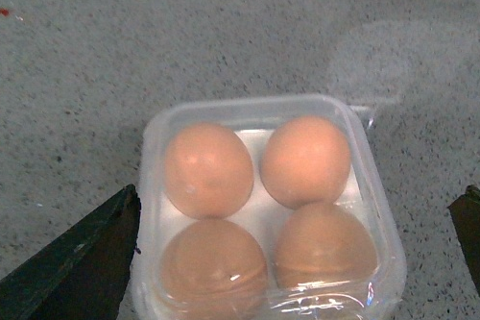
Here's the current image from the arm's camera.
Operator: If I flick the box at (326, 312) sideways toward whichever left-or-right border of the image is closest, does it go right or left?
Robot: right
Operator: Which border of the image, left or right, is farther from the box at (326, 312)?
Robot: left
